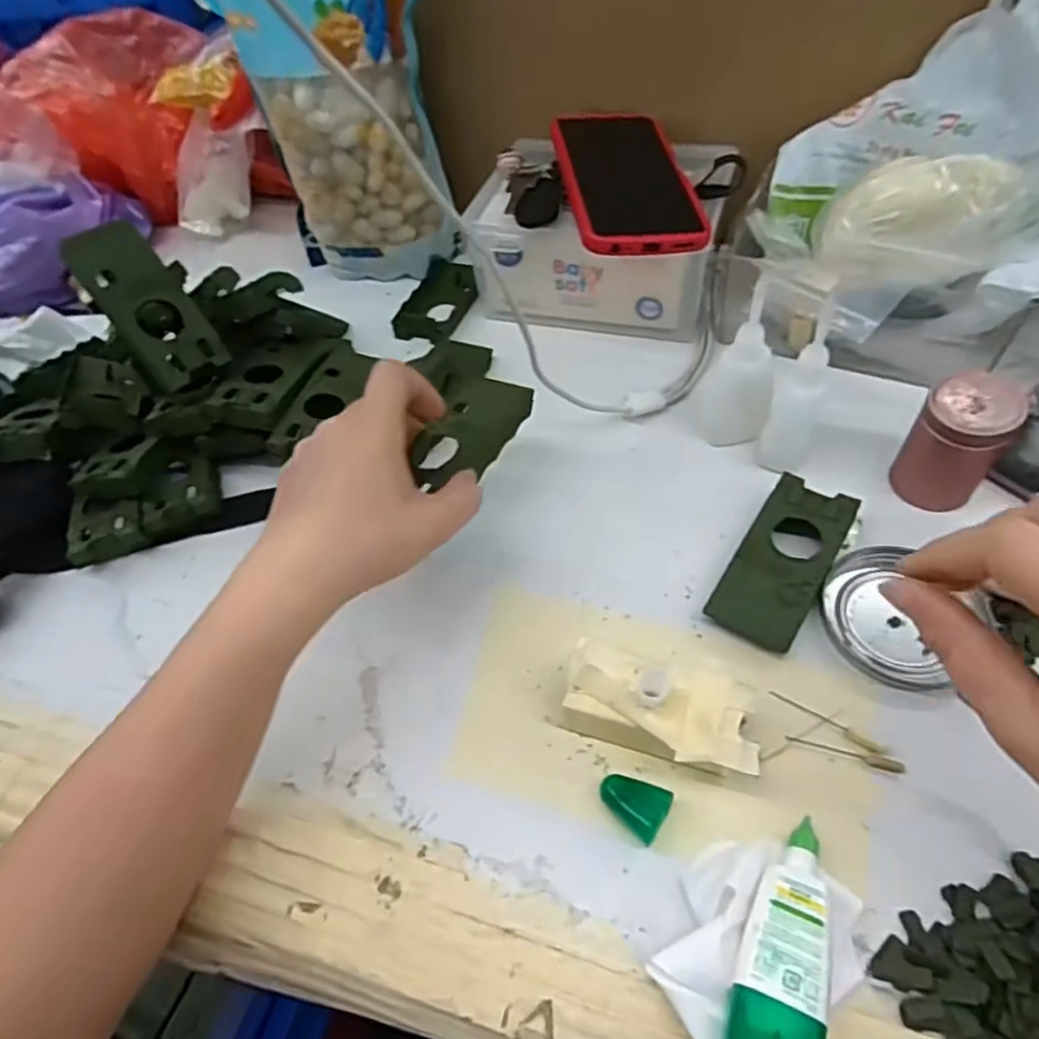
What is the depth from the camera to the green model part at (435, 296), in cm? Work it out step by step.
Edge pixels: (462, 263), (408, 340)
True size across the view ≈ 7.9 cm
Size in pixels = √((462 - 408)² + (340 - 263)²) = 94 px
Focal length ≈ 660 px
Depth = focal length · true size / size in pixels = 660 · 7.9 / 94 = 55.5 cm
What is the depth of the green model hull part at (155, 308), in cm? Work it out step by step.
Edge pixels: (88, 230), (195, 381)
True size across the view ≈ 11.6 cm
Size in pixels = √((195 - 88)² + (381 - 230)²) = 185 px
Depth = focal length · true size / size in pixels = 660 · 11.6 / 185 = 41.4 cm
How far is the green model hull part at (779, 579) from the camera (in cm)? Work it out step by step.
Edge pixels: (844, 494), (759, 647)
True size across the view ≈ 9.6 cm
Size in pixels = √((844 - 759)² + (647 - 494)²) = 175 px
Depth = focal length · true size / size in pixels = 660 · 9.6 / 175 = 36.2 cm
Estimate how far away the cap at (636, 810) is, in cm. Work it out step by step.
Edge pixels: (600, 783), (665, 820)
True size across the view ≈ 3.4 cm
Size in pixels = √((665 - 600)² + (820 - 783)²) = 75 px
Depth = focal length · true size / size in pixels = 660 · 3.4 / 75 = 29.9 cm
